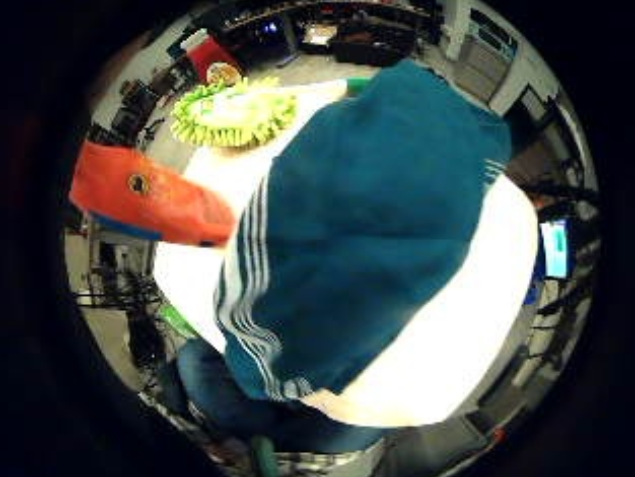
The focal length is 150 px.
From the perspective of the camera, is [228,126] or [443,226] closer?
[443,226]

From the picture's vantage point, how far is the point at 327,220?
114 millimetres

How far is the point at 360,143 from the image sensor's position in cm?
9.6

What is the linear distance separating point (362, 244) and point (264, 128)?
18.4cm

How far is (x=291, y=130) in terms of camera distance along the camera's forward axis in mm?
171

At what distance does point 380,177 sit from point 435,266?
0.090 meters

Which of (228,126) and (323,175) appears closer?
(323,175)

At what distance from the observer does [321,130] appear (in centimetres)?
9.5

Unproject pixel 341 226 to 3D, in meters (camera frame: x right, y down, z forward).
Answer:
(0.018, -0.009, 0.115)

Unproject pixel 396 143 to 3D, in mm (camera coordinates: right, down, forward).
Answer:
(59, -71, 94)

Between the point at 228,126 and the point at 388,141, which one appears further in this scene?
the point at 228,126

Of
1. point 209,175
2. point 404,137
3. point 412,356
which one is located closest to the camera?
point 404,137

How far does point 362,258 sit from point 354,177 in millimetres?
60

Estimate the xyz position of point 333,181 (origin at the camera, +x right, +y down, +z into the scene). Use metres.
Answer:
(0.011, -0.040, 0.104)

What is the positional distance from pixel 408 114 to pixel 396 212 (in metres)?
0.085

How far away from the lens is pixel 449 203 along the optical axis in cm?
9.9

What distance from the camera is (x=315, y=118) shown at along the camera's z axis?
0.096 meters

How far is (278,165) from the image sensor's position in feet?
0.338

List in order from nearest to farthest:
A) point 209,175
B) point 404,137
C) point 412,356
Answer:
point 404,137 < point 412,356 < point 209,175

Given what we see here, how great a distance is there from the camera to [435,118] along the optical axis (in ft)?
0.282

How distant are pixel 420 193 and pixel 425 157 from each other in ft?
0.098

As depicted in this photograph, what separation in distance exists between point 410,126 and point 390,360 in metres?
0.230

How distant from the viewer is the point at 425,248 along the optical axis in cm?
11.0
